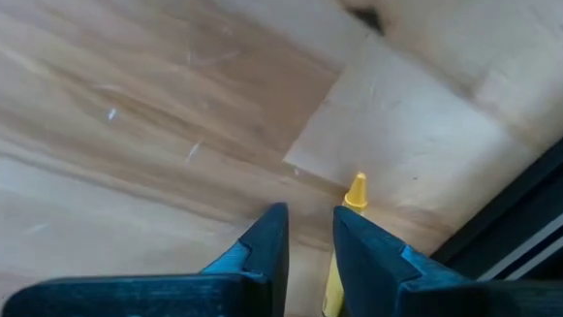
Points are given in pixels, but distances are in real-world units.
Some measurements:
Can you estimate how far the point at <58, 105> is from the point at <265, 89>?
5.5 cm
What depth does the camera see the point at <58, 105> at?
8.4 cm
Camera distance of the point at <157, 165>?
9.8 cm
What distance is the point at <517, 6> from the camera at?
8.7 cm
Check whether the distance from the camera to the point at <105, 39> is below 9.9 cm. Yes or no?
yes
